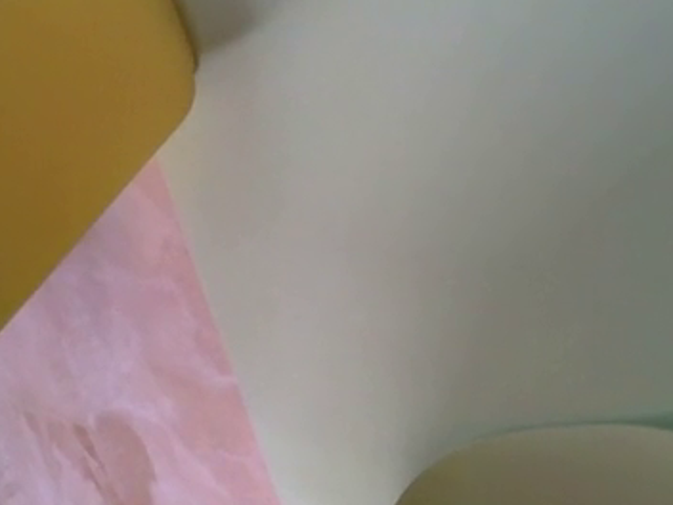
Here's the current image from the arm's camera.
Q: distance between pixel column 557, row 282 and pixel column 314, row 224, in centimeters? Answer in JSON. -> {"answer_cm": 3.3}
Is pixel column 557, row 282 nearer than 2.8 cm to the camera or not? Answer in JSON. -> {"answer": false}
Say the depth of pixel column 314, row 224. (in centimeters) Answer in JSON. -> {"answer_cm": 8.9}
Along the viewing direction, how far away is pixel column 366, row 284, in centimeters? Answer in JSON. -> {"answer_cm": 8.5}
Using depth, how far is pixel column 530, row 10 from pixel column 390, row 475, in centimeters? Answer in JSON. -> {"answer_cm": 5.6}
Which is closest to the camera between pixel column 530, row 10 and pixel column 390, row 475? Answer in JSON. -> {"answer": "pixel column 530, row 10"}
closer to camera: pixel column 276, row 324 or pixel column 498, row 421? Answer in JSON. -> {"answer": "pixel column 498, row 421"}
